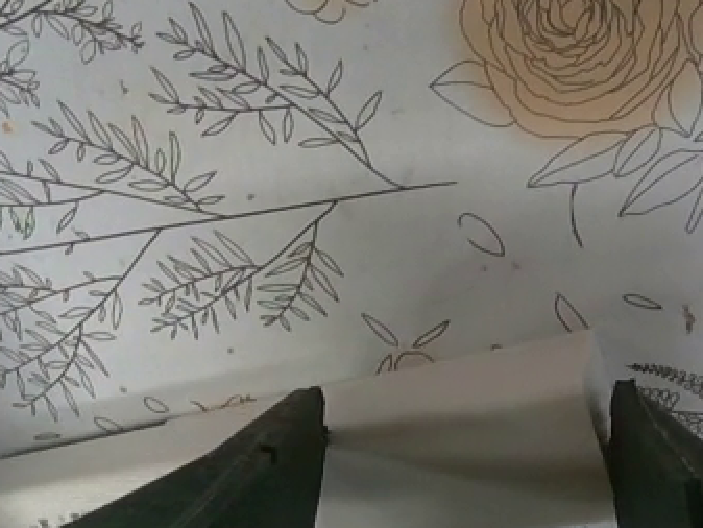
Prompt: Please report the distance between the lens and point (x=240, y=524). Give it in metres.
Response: 0.098m

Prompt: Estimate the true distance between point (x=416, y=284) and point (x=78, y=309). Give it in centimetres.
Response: 7.9cm

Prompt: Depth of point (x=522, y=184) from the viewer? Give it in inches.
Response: 5.8in

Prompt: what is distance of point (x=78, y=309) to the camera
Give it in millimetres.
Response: 193mm

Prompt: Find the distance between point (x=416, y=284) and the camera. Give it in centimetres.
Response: 16.3cm

